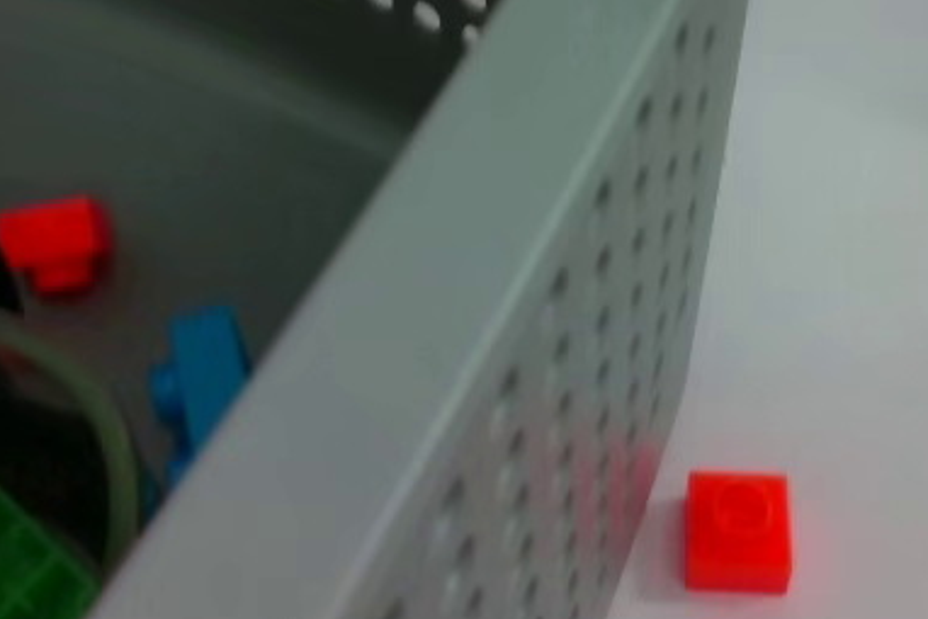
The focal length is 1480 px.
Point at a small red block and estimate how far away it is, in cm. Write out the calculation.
Position in the image: (739, 513)
Opposite edges: (738, 474), (738, 591)
Apparent span = 591 − 474 = 117 px
Actual span ≈ 1.7 cm
Depth = focal length × actual span / apparent span = 1480 × 1.7 / 117 = 21.5 cm
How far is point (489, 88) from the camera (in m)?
0.088
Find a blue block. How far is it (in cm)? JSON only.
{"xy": [193, 389], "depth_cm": 23.3}
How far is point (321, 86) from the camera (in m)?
0.290
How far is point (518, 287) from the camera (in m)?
0.080
